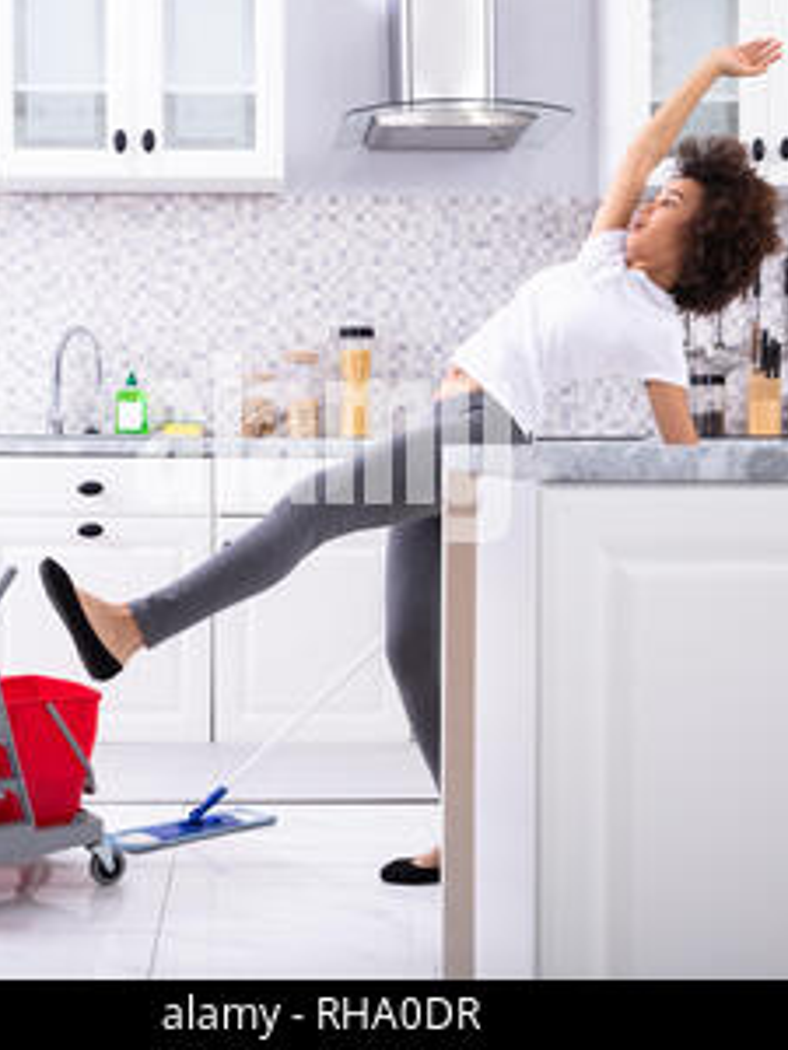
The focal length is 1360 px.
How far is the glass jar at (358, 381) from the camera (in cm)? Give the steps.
Edges: (356, 324), (356, 439)
Real span ~ 32.9 cm
Apparent span = 439 - 324 = 115 px
Depth = focal length * real span / apparent span = 1360 * 32.9 / 115 = 389.1 cm
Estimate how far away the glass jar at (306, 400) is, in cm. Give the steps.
Edges: (304, 349), (303, 439)
Real span ~ 26.0 cm
Apparent span = sqrt((304 - 303)**2 + (439 - 349)**2) = 90 px
Depth = focal length * real span / apparent span = 1360 * 26.0 / 90 = 392.9 cm
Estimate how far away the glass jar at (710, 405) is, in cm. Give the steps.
Edges: (707, 372), (707, 438)
Real span ~ 19.5 cm
Apparent span = 438 - 372 = 66 px
Depth = focal length * real span / apparent span = 1360 * 19.5 / 66 = 401.8 cm
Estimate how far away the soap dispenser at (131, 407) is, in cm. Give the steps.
Edges: (131, 372), (131, 435)
Real span ~ 17.7 cm
Apparent span = 435 - 372 = 63 px
Depth = focal length * real span / apparent span = 1360 * 17.7 / 63 = 382.1 cm
